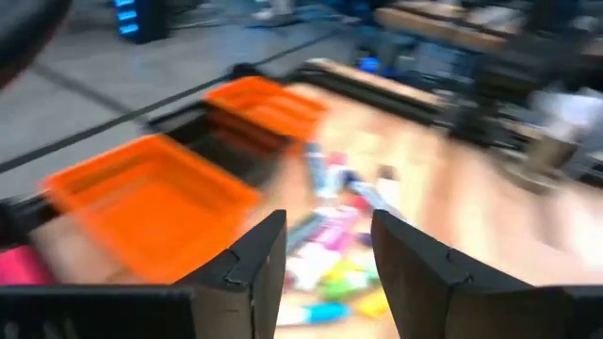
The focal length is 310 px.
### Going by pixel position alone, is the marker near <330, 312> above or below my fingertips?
Below

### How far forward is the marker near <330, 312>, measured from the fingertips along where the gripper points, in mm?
Roughly 102 mm

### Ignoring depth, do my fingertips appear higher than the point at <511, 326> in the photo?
Yes

